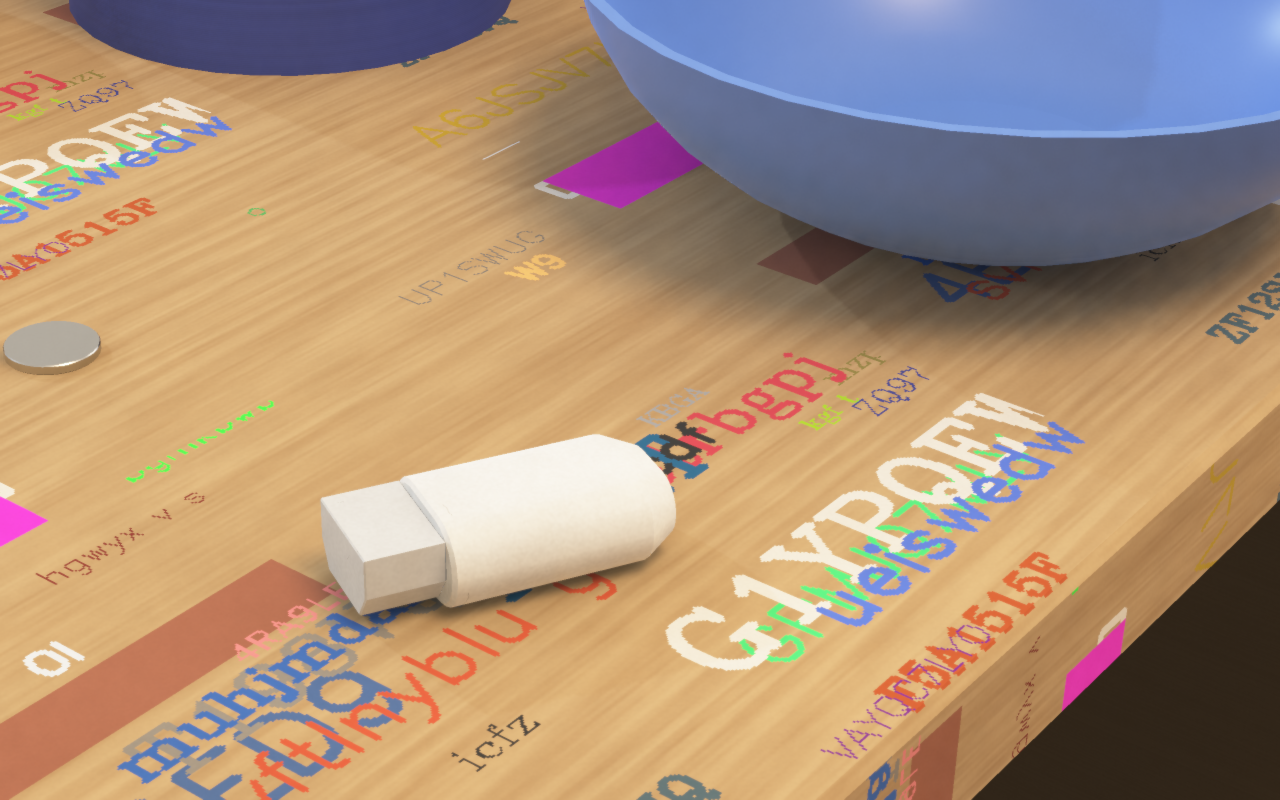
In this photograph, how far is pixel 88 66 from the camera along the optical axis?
0.60 m

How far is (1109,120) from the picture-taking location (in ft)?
1.88

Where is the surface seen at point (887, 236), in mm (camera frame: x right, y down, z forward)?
(48, -32, 490)

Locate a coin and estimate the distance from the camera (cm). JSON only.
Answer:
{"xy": [52, 348], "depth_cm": 47.4}

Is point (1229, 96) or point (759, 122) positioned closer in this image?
point (759, 122)

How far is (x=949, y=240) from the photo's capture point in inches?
19.00

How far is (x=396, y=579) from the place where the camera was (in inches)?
15.61

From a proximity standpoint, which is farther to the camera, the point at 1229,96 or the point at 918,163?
the point at 1229,96

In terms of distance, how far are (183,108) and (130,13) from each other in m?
0.04

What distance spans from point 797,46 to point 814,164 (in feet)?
0.40

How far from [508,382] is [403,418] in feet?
0.08

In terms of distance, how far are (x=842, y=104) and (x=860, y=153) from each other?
117 millimetres

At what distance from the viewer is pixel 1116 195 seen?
46.4cm

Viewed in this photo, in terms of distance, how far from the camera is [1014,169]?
45.8 centimetres

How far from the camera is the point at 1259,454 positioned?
0.48 metres

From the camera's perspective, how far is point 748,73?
0.57m

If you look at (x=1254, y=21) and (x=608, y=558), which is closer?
(x=608, y=558)

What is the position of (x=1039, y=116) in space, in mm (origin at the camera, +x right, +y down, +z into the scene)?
(92, -65, 576)
